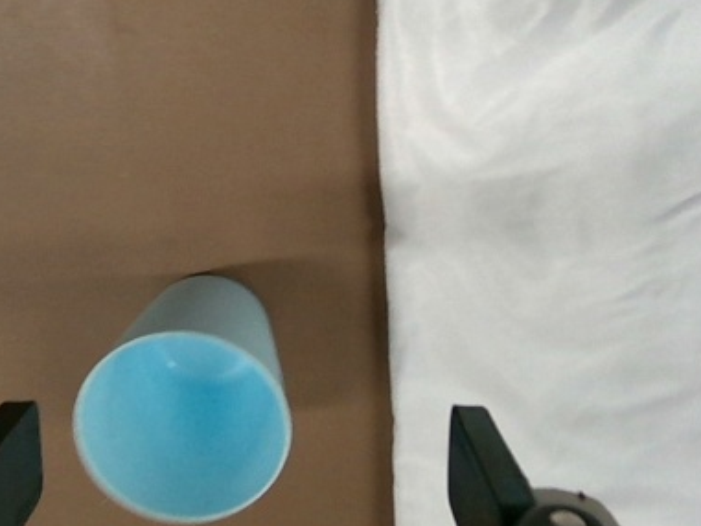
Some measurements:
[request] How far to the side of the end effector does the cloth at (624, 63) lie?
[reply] That's 5.9 in to the right.
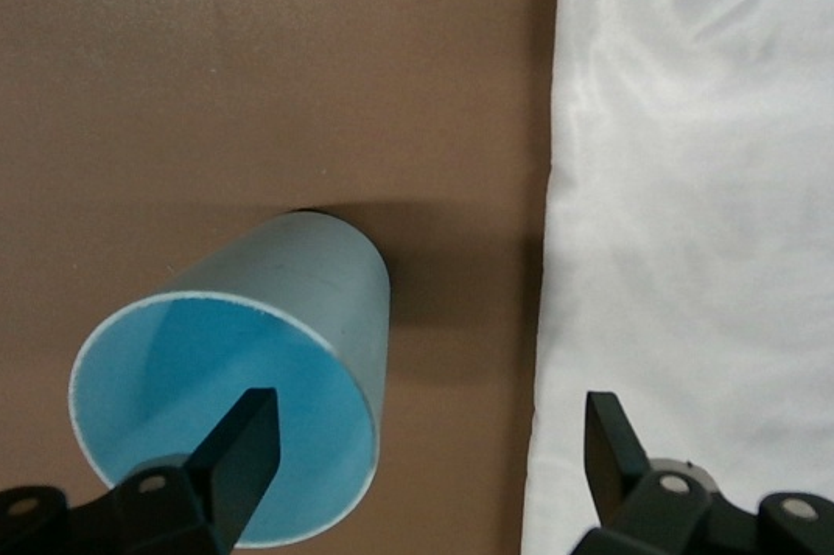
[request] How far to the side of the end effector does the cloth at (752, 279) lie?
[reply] That's 4.3 in to the right.
